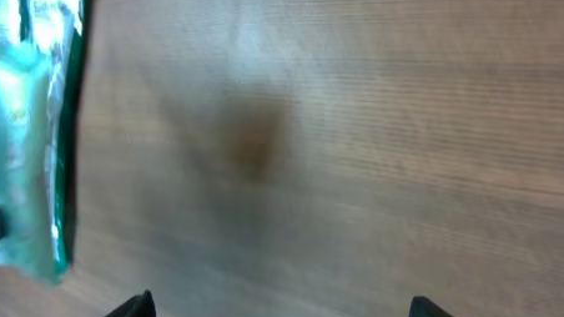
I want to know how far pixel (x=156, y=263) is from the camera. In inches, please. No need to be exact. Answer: Somewhere near 12 inches.
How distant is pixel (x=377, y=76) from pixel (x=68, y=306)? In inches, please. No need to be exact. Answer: I'd say 13 inches.
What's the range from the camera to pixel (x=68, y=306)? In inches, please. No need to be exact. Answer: 14 inches.
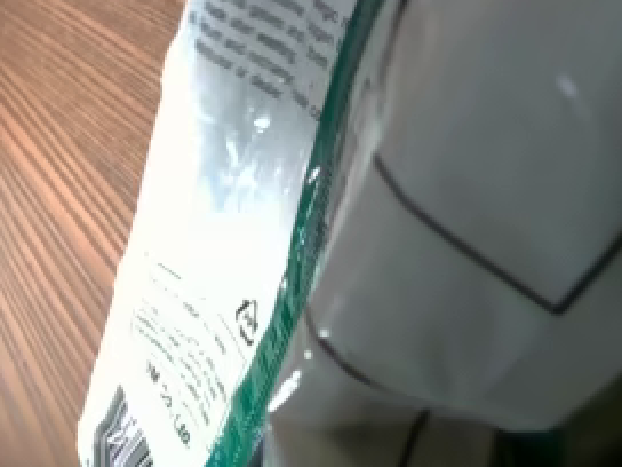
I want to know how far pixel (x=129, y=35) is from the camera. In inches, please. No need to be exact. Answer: Somewhere near 7 inches.
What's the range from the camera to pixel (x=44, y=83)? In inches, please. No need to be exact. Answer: 9 inches.
